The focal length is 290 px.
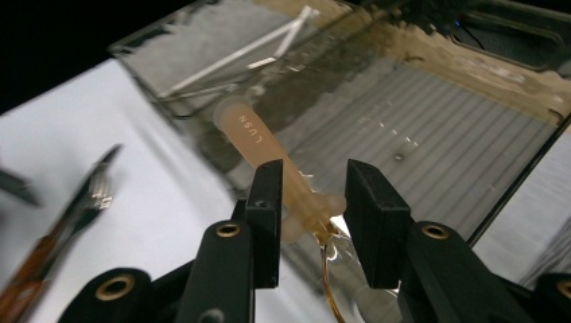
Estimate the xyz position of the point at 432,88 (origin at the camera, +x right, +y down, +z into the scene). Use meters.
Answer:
(0.146, -0.073, 0.289)

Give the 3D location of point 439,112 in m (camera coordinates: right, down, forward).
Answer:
(0.143, -0.045, 0.270)

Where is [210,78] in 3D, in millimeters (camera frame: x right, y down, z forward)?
(-91, -100, 356)

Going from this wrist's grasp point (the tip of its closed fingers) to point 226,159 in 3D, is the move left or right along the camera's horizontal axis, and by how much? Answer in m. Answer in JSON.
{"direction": "left", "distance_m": 0.061}

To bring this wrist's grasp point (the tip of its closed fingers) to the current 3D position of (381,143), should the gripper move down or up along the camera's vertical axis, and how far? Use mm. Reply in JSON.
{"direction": "up", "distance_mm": 22}

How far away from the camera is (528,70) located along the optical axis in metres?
0.247

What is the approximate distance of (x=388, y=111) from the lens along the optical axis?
0.281m

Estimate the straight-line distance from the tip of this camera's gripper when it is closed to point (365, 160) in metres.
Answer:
0.152

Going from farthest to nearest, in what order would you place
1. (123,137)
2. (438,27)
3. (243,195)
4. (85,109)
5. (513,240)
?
(85,109) > (123,137) > (438,27) > (243,195) > (513,240)

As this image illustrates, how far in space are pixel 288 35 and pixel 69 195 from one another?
312 mm

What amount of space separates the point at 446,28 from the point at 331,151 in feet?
0.536

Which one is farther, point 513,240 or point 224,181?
point 224,181

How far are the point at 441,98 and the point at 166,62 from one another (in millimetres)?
293

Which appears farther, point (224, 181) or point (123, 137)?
point (123, 137)

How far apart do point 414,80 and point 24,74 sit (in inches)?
20.62

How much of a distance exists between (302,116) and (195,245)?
143 millimetres

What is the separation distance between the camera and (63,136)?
0.341 metres

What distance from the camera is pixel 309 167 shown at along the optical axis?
257 millimetres

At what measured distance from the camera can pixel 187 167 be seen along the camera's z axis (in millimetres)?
281

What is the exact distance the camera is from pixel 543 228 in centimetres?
19.6

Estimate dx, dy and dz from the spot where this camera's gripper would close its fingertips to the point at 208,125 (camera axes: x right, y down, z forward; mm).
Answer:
(-67, -33, 107)

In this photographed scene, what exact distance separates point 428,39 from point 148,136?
0.310m

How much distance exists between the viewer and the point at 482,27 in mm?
257

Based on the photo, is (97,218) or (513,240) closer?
(513,240)

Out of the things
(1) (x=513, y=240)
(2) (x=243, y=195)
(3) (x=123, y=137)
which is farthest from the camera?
(3) (x=123, y=137)

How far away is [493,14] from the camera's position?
246mm

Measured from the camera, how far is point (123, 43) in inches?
11.44
